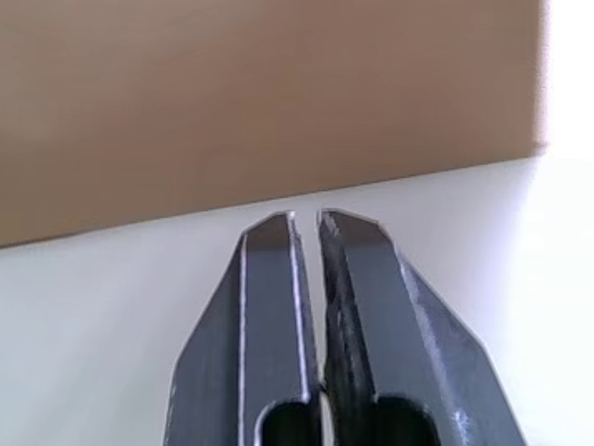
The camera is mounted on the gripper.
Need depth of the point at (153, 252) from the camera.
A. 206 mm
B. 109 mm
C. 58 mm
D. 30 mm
A
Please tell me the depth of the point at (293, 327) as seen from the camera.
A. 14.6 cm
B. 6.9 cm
B
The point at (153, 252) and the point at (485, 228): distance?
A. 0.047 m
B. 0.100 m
B
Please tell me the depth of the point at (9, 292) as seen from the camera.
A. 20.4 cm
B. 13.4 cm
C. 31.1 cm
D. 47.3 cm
A
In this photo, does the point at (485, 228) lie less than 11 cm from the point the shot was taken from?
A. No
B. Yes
A
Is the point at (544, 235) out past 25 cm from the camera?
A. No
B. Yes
A
